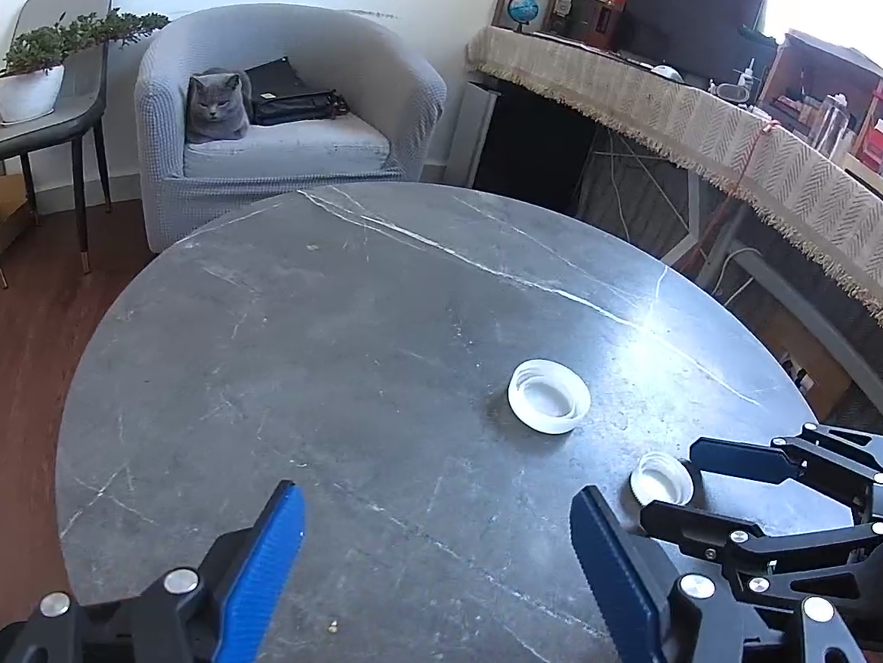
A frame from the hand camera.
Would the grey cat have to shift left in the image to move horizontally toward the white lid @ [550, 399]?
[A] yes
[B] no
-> B
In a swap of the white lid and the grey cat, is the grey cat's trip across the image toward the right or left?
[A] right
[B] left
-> A
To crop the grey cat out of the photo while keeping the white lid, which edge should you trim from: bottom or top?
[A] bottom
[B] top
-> B
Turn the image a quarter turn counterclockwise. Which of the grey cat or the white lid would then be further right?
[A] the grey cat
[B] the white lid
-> B
